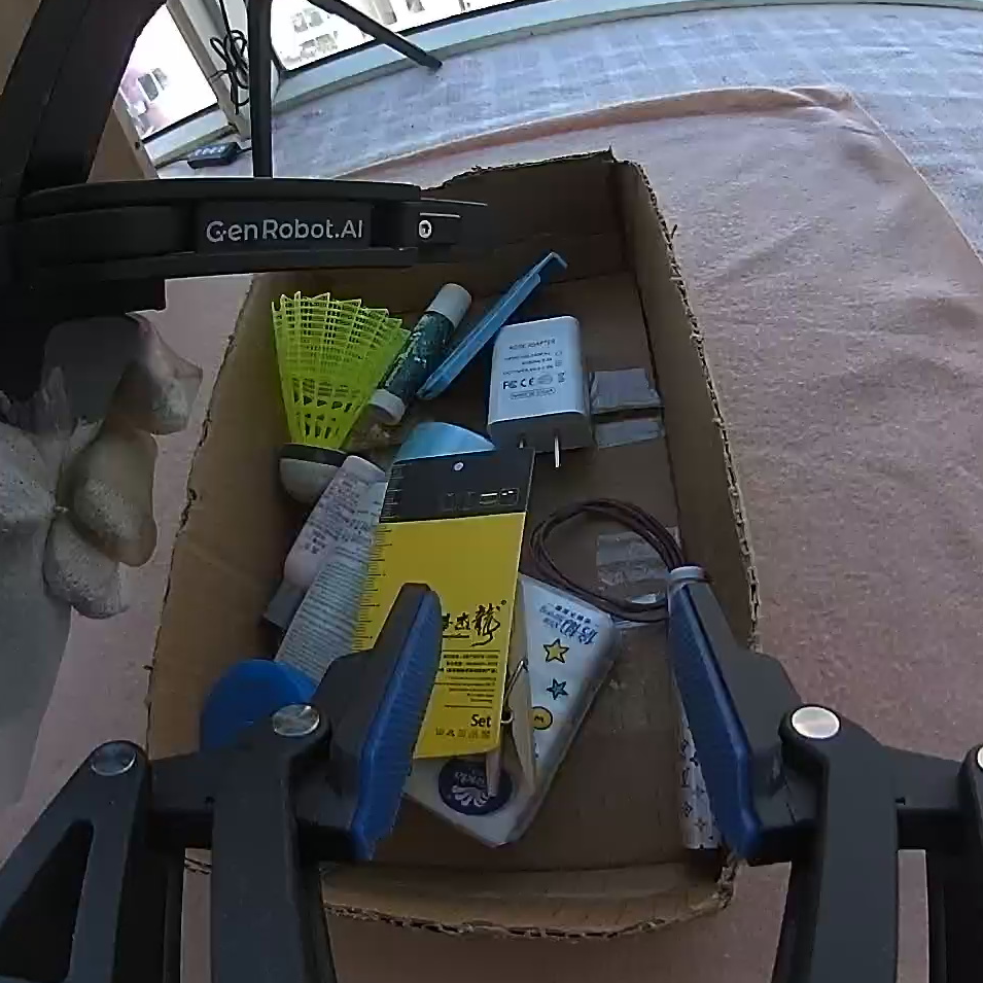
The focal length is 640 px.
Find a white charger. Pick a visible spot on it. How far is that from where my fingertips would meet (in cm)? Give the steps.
Where the fingertips would meet: at (558, 611), depth ≈ 12.9 cm
White charger: at (540, 397), depth ≈ 22.5 cm
Forward = object depth - fingertip depth = 22.5 - 12.9 = 9.6 cm
Right of the fingertips ≈ -0.5 cm
Down from the fingertips ≈ -5.0 cm
Straight-line distance = √(forward² + right² + down²) = √(9.6² + (-0.5)² + (-5.0)²) = 10.8 cm
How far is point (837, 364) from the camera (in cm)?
24.2
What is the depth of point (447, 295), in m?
0.279
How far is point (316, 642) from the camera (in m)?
0.187
